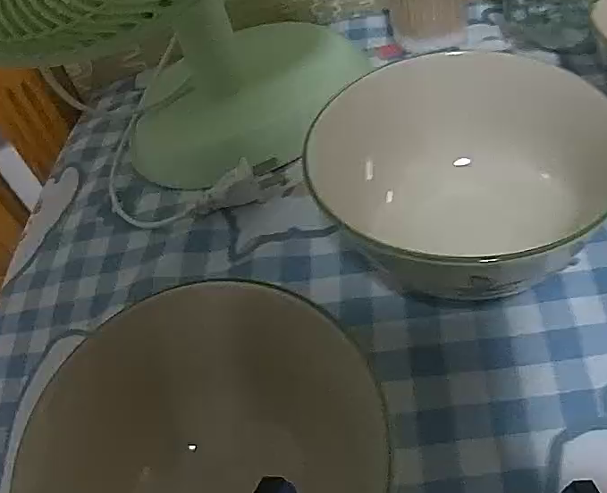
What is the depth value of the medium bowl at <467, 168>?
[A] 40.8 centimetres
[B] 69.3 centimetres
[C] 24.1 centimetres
[C] 24.1 centimetres
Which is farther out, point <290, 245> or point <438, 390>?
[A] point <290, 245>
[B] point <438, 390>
[A] point <290, 245>
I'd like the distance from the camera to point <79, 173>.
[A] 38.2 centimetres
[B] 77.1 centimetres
[A] 38.2 centimetres
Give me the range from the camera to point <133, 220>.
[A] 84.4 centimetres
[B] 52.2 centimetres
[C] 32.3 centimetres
[C] 32.3 centimetres
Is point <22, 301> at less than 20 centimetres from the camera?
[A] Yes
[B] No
[B] No
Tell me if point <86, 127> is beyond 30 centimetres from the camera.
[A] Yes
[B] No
[A] Yes
